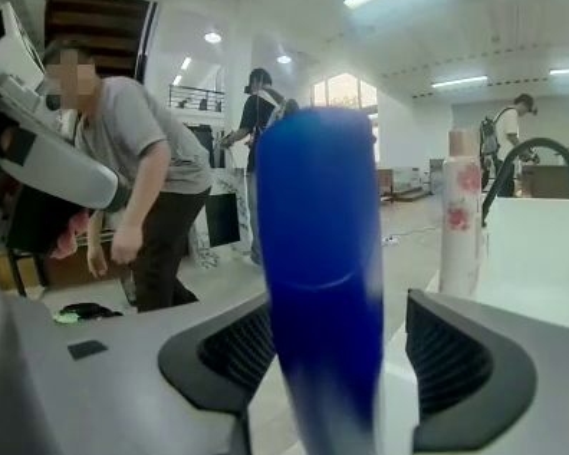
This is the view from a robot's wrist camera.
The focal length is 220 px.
Q1. I'd like the distance from the camera to the spot at [438, 5]. Use a full sentence.
A1. The range from the camera to the spot at [438, 5] is 1.27 m.

Q2. Distance from the spot at [296, 38] to the spot at [236, 42]? Use a full sentence.
A2. Measured point to point, the spot at [236, 42] and the spot at [296, 38] are 1.17 m apart.

Q3. Estimate, in the real 3D scene, the distance from the spot at [480, 230] to the spot at [312, 39]. Use a full sentence.
A3. The estimated distance from the spot at [312, 39] to the spot at [480, 230] is 3.94 m.

Q4. From this vantage point, how far off is the spot at [480, 230]? Use a full sentence.
A4. Looking through the camera, the spot at [480, 230] is about 0.19 m away.

Q5. Can you estimate how far the spot at [546, 184] is from the spot at [438, 5]? Use a full sentence.
A5. The direct distance between the spot at [438, 5] and the spot at [546, 184] works out to 2.46 m.

